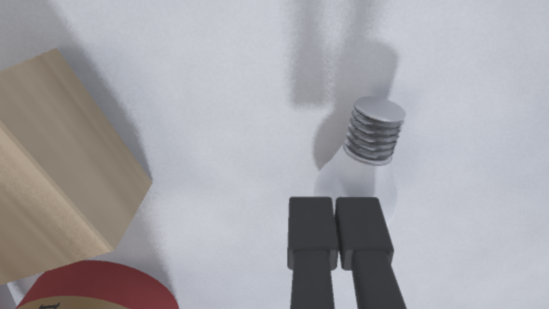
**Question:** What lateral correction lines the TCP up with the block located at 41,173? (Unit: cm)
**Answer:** left 6.7 cm

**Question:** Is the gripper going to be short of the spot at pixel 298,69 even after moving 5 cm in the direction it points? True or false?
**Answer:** false

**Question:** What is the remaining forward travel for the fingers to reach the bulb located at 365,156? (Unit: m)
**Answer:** 0.008 m

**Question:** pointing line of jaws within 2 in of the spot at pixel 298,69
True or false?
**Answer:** true

